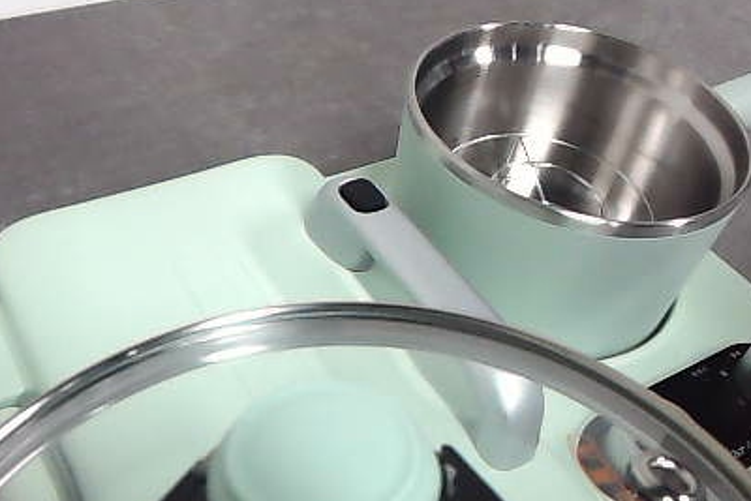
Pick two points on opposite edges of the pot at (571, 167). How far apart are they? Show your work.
True size ≈ 14.4 cm
Opposite edges: (399, 145), (724, 225)
Size in pixels = √((724 - 399)² + (225 - 145)²) = 335 px
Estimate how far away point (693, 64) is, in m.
0.72
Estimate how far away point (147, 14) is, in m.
0.68
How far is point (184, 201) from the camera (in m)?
0.40
